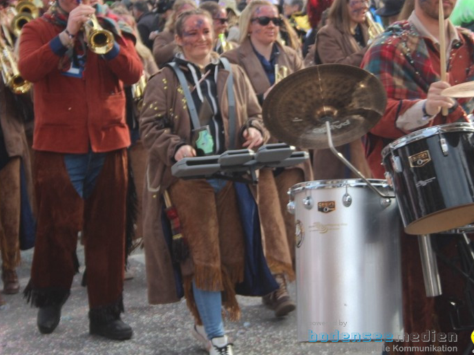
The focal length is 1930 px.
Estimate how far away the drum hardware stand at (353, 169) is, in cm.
788.1
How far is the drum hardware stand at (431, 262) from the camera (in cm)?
785.4
